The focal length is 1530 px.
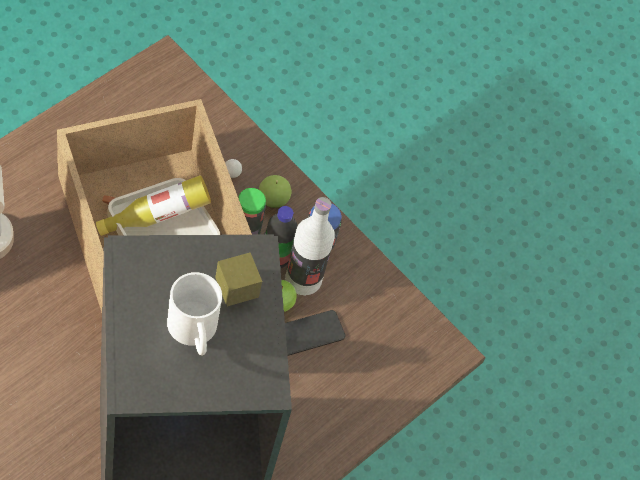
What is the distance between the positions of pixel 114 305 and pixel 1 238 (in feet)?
2.594

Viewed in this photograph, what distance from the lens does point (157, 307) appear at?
7.742ft

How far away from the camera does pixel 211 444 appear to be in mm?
2598

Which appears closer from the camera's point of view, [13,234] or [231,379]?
[231,379]

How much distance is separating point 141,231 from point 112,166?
0.189 m

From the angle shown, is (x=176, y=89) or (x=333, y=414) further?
(x=176, y=89)

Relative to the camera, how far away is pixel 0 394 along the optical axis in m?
2.940

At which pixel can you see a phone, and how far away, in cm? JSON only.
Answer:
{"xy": [313, 332], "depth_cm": 308.6}

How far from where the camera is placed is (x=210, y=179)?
3.163 m

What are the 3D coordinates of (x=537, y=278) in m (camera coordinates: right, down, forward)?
(0.607, 0.107, 4.284)

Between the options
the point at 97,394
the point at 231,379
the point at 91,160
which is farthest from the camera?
the point at 91,160

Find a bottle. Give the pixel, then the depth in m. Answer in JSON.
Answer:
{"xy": [284, 232], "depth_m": 3.042}

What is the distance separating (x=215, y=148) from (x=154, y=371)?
862mm

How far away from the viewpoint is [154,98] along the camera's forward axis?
10.905ft

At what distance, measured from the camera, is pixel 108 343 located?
2.318 meters

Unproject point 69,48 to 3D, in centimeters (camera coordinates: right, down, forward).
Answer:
(-72.7, -55.6, 445.6)

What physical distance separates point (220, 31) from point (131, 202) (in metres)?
1.519

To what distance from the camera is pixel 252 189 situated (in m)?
3.068

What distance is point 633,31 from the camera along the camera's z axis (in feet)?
15.658
